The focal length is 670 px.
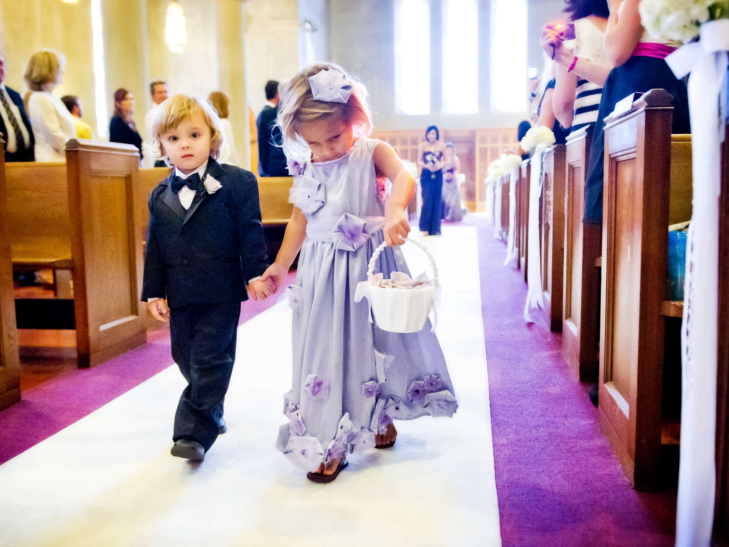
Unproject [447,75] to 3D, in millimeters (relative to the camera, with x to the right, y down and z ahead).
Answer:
(2420, -5799, 19552)

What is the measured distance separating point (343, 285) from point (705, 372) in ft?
3.57

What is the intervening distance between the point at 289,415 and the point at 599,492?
994 mm

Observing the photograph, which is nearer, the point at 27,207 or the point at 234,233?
the point at 234,233

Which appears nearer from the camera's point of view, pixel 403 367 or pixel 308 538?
pixel 308 538

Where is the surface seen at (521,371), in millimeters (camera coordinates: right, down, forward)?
(789, 491, 3361)

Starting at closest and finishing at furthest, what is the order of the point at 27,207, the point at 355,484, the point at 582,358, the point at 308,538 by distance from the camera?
the point at 308,538, the point at 355,484, the point at 582,358, the point at 27,207

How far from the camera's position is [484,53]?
757 inches

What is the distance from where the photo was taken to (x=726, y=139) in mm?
1520

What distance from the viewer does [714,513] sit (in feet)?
5.28

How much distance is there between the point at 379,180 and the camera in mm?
2296

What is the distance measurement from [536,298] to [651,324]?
2.56 metres

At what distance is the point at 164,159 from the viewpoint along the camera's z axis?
2.43m

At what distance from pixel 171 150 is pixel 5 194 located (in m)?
1.23

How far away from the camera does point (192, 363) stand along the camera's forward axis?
2.32 meters

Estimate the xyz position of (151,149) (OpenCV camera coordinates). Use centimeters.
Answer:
(-74, -43, 234)

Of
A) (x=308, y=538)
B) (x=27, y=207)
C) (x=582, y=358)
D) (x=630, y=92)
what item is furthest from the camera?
(x=27, y=207)

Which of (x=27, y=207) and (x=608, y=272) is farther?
(x=27, y=207)

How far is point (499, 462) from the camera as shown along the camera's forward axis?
226 centimetres

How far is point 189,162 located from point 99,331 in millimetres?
1818

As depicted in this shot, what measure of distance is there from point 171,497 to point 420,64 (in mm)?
19086

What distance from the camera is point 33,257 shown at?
3.97m

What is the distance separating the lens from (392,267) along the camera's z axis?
228 cm
